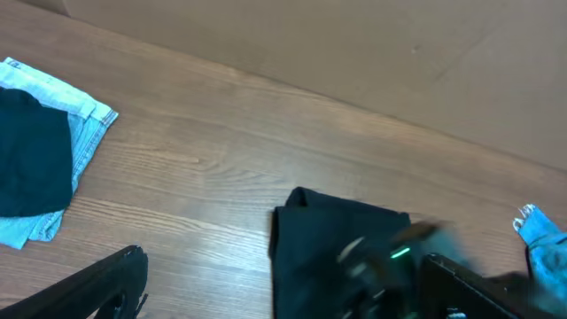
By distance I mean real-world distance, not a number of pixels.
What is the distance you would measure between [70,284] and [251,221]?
20.27 inches

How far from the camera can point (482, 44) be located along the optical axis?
0.564 metres

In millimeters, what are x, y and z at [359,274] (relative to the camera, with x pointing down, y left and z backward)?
(156, -101, -393)

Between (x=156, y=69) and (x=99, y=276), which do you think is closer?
(x=99, y=276)

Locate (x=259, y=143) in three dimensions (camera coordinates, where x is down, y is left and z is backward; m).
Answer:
(-0.036, 0.058, -0.644)

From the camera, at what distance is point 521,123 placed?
752 mm

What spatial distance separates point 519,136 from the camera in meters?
0.801

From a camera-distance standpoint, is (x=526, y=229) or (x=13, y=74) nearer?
(x=13, y=74)

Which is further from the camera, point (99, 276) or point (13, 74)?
point (13, 74)

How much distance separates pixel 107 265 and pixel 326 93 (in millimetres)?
720

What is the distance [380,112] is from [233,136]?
0.413 meters

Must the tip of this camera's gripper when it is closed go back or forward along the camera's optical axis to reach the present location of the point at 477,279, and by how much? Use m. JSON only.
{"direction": "back", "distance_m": 0.024}

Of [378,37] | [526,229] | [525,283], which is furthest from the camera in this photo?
[526,229]

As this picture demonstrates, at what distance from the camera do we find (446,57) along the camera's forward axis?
0.600 meters

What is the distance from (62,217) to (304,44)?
0.560 metres

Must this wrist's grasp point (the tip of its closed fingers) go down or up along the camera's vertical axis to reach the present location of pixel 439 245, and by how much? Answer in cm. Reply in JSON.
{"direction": "down", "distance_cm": 6.2}

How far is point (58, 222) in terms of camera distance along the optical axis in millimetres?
472

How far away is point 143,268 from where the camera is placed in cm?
9.7

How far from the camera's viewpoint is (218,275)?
51.7 cm

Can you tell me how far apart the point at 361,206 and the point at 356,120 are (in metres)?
0.232

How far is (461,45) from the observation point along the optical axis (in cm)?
57.2

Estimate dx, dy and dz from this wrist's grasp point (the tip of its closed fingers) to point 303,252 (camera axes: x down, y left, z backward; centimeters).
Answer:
(15.1, -3.7, -47.7)

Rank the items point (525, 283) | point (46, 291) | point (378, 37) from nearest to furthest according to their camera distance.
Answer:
point (46, 291), point (525, 283), point (378, 37)

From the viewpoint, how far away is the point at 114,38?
64.2 cm

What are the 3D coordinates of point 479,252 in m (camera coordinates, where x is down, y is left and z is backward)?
(0.227, -0.480, -0.704)

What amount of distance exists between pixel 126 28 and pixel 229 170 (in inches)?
15.74

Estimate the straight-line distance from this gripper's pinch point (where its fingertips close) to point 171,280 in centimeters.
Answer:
47.6
